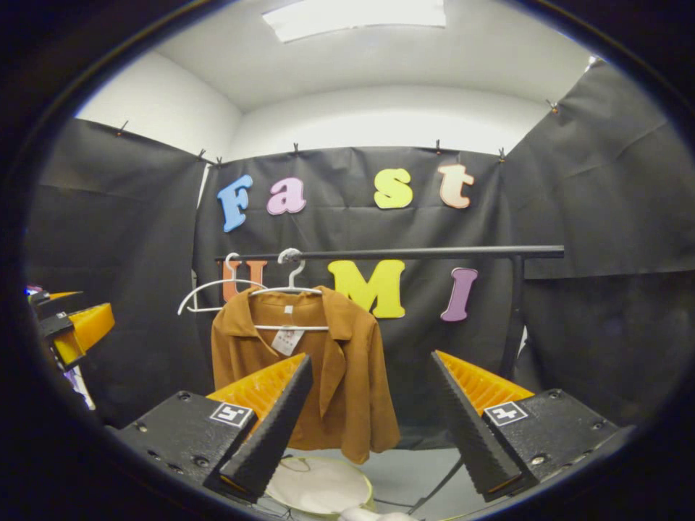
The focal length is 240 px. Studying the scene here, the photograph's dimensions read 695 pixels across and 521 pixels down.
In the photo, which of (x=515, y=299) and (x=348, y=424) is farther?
(x=348, y=424)

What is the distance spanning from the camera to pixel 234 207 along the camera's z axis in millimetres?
1203

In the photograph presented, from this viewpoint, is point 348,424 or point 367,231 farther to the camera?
point 367,231

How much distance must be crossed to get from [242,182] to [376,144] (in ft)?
2.725

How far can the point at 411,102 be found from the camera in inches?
57.55

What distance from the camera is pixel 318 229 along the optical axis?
111.2 centimetres

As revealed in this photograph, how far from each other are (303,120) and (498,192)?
1575 millimetres

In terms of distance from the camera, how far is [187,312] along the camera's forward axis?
3.156ft

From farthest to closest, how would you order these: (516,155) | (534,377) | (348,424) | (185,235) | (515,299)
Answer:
(185,235) > (516,155) > (534,377) > (348,424) > (515,299)

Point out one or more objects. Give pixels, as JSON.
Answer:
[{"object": "empty white hanger", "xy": [216, 291]}, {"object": "white laundry hamper", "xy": [319, 485]}]

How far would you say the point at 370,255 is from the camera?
36.5cm

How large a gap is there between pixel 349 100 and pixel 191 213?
1603 mm

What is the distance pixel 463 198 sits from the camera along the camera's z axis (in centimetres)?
102.3

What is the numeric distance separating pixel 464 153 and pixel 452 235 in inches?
22.93

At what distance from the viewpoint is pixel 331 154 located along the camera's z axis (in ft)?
3.858

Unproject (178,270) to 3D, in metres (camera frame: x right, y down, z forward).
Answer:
(-0.885, 0.054, 0.965)

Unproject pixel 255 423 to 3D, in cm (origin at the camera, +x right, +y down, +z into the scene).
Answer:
(-4.3, 8.1, 7.1)

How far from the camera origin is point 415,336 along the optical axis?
0.966 metres
